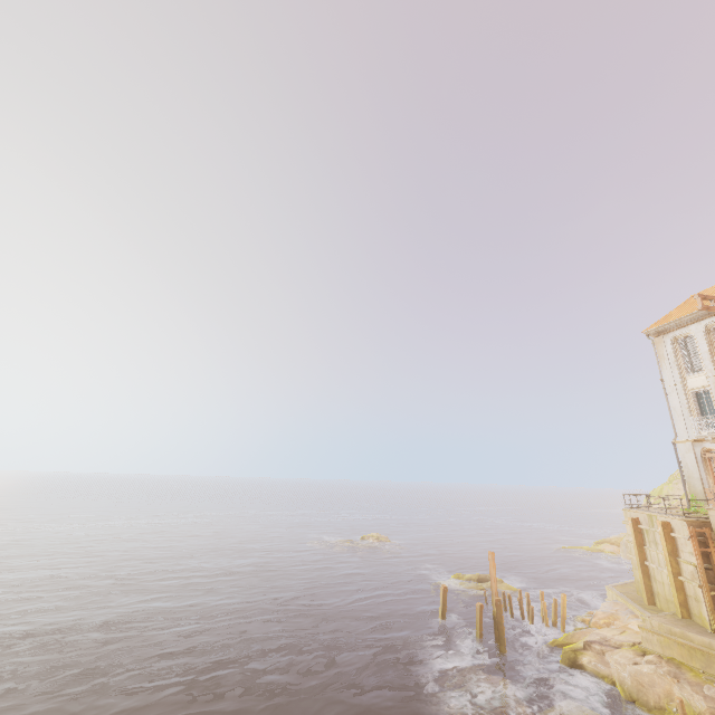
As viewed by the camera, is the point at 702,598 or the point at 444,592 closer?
the point at 702,598

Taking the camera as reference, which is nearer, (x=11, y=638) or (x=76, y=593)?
(x=11, y=638)

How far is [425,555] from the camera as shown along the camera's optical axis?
171 ft

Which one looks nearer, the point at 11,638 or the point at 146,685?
the point at 146,685

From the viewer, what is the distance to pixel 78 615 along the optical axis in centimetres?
2709

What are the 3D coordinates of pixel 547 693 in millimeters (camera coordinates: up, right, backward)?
(-17739, 10065, -18891)

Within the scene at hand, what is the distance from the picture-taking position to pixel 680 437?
24984 millimetres

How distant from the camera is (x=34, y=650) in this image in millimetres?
21594

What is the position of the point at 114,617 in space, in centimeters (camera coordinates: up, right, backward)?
(-1954, -1828, -2689)

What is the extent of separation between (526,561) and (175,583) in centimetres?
4495

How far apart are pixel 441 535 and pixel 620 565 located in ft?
98.8

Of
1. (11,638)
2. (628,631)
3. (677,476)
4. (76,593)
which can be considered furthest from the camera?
(677,476)

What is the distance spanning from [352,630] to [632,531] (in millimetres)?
20675

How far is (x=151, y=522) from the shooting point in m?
77.2

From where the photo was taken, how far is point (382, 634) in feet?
83.5

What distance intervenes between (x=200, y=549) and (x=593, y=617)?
48.7 m

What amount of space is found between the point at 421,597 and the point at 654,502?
39076mm

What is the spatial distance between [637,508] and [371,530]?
59.7 m

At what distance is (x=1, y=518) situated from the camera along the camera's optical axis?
75.2 m

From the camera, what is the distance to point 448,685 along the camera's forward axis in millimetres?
18484

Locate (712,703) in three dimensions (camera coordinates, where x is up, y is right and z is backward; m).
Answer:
(-14.27, 14.64, -14.76)

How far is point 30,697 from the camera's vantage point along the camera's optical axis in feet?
56.4

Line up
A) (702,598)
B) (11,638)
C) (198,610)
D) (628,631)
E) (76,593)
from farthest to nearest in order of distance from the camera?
(76,593), (198,610), (11,638), (628,631), (702,598)
